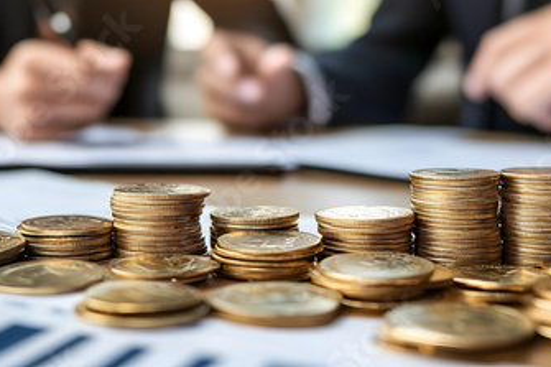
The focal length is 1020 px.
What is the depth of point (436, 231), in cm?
21.2
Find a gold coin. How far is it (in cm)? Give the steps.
Position in the image: (456, 326)
Edges: (384, 323), (533, 328)
Span in pixels = √((533 − 384)² + (328 − 323)²) = 149 px
Real span ≈ 2.5 cm
Depth = focal length × real span ÷ span in pixels = 1020 × 2.5 ÷ 149 = 17.1 cm
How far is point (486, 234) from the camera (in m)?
0.210
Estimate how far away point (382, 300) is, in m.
0.188
